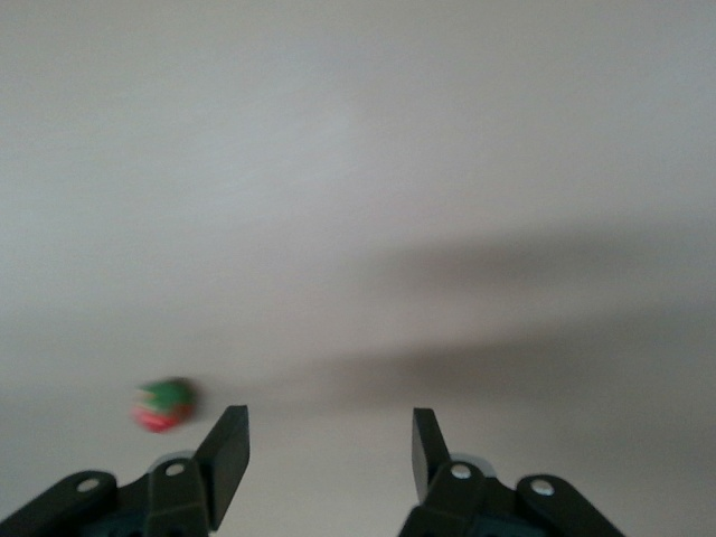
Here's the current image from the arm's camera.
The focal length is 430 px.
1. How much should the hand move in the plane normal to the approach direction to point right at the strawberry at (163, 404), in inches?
left by 4.4, down by 1.5
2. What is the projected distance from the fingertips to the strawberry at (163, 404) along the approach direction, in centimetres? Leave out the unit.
10.4
